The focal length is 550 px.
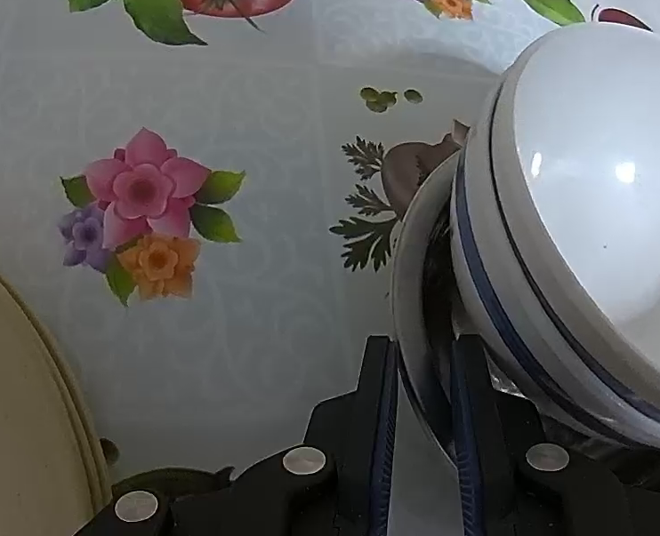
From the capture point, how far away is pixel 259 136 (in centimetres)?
18.1

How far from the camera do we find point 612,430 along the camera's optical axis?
0.10 meters

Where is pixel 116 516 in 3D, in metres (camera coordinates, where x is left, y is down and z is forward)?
(0.033, 0.037, 0.071)

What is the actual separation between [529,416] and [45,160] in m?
0.16

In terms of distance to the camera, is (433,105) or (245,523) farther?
(433,105)

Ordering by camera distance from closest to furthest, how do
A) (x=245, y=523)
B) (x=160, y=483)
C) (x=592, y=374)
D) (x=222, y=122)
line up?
(x=245, y=523) → (x=592, y=374) → (x=160, y=483) → (x=222, y=122)

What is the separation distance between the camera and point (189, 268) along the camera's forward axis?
0.522ft

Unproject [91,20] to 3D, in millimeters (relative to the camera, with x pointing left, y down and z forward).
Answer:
(96, -91, 181)

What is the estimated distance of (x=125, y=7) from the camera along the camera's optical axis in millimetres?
187

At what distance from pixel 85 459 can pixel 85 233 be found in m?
0.07

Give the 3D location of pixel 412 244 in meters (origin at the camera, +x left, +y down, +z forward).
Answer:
(-0.021, -0.006, 0.139)

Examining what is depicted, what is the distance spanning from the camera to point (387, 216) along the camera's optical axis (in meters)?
0.18

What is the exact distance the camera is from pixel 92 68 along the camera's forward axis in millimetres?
174

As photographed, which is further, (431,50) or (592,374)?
(431,50)

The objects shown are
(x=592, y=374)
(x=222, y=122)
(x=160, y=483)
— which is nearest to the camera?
(x=592, y=374)

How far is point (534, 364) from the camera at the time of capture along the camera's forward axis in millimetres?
103

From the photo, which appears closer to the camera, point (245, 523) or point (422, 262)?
point (245, 523)

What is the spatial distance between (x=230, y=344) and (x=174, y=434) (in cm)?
3.1

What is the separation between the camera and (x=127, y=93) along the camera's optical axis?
0.572 ft

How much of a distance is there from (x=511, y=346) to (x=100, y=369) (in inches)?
4.23

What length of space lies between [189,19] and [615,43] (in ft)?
0.51

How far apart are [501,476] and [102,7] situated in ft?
0.68

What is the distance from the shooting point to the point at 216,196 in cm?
16.9
